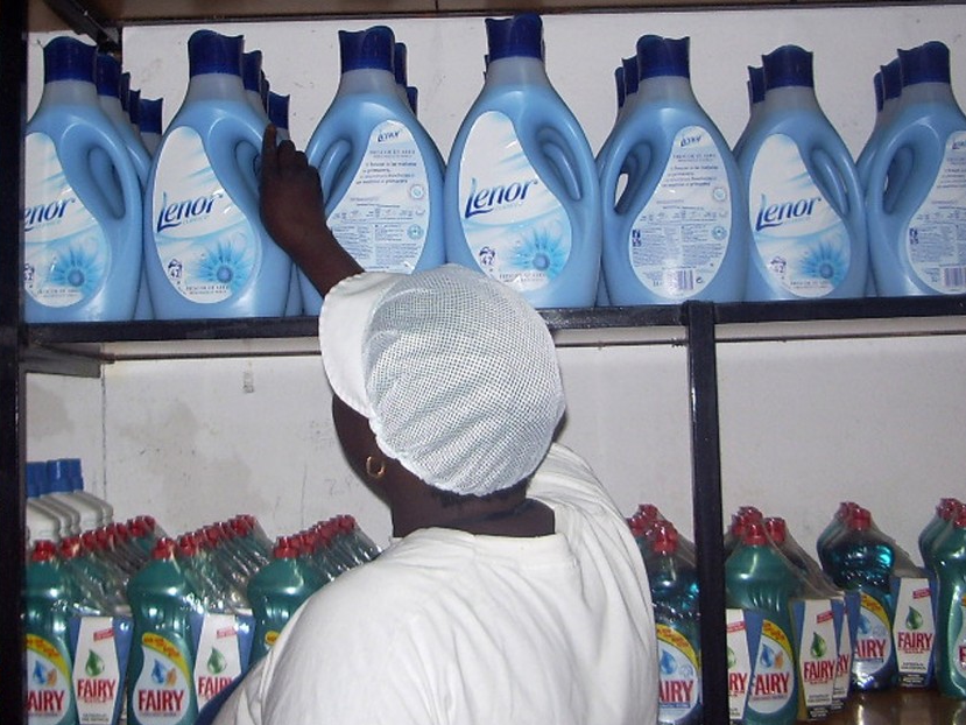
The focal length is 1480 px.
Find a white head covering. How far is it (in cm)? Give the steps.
Position in the image: (445, 373)
Endpoints: (336, 287), (545, 451)
Span in the image = √((545 − 336)² + (451 − 287)²) = 266 px
Real span ≈ 23.1 cm
Depth = focal length × real span ÷ span in the image = 1480 × 23.1 ÷ 266 = 128.5 cm
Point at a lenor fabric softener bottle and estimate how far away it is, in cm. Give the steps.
Position in the image: (524, 180)
Endpoints: (501, 19), (542, 305)
Span in the image = √((542 − 501)² + (305 − 19)²) = 289 px
Real span ≈ 34.0 cm
Depth = focal length × real span ÷ span in the image = 1480 × 34.0 ÷ 289 = 174.1 cm
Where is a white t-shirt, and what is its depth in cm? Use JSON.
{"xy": [463, 667], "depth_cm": 124.8}
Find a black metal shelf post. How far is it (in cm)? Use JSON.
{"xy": [709, 541], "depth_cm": 161.5}
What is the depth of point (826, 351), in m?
2.043
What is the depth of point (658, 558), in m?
1.776
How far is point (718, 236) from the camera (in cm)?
173.4
